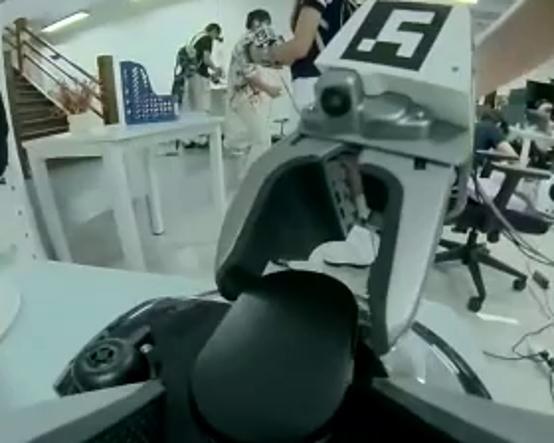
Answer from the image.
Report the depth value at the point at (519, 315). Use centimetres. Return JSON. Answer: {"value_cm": 113.7}
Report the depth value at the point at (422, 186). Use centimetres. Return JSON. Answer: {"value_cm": 13.3}
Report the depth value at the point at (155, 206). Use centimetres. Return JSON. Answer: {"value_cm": 189.9}
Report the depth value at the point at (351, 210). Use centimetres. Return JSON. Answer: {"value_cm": 21.3}
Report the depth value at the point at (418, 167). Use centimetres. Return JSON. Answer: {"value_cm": 14.3}
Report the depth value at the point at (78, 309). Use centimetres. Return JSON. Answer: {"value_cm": 25.5}
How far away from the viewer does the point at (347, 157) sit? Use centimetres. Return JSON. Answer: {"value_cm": 17.4}
